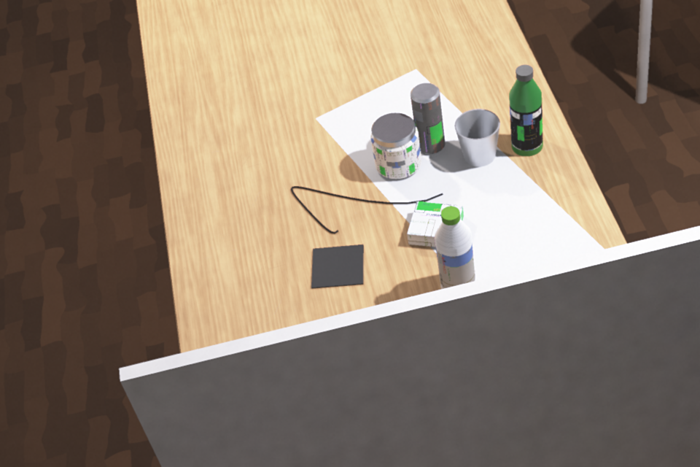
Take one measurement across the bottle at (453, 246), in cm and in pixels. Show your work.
Actual size ≈ 5.6 cm
Edge pixels: (436, 248), (472, 244)
Size in the image = √((472 - 436)² + (248 - 244)²) = 36 px
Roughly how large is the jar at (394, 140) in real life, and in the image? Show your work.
Actual size ≈ 11.8 cm
Edge pixels: (390, 113), (401, 178)
Size in the image = √((401 - 390)² + (178 - 113)²) = 66 px
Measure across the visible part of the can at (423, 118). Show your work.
Actual size ≈ 5.2 cm
Edge pixels: (413, 120), (442, 116)
Size in the image = √((442 - 413)² + (120 - 116)²) = 29 px
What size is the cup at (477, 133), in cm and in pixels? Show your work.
Actual size ≈ 10.4 cm
Edge pixels: (477, 109), (477, 166)
Size in the image = 166 - 109 = 57 px
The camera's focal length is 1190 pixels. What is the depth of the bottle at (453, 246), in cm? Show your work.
Distance from the camera = focal length × actual size / size in the image = 1190 × 5.6 / 36 = 185.1 cm
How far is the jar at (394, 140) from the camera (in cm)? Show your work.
Distance from the camera = focal length × actual size / size in the image = 1190 × 11.8 / 66 = 212.8 cm
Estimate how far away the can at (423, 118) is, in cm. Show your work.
Distance from the camera = focal length × actual size / size in the image = 1190 × 5.2 / 29 = 213.4 cm
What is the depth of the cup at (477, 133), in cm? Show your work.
Distance from the camera = focal length × actual size / size in the image = 1190 × 10.4 / 57 = 217.1 cm
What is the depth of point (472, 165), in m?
2.154
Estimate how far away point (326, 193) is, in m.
2.156
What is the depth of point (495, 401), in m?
1.625
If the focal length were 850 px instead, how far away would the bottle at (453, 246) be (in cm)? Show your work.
Distance from the camera = focal length × actual size / size in the image = 850 × 5.6 / 36 = 132.2 cm
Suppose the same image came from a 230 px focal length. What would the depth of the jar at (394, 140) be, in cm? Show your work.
Distance from the camera = focal length × actual size / size in the image = 230 × 11.8 / 66 = 41.1 cm
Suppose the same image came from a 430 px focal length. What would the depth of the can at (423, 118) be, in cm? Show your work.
Distance from the camera = focal length × actual size / size in the image = 430 × 5.2 / 29 = 77.1 cm
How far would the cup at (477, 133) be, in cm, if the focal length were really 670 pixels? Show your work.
Distance from the camera = focal length × actual size / size in the image = 670 × 10.4 / 57 = 122.2 cm
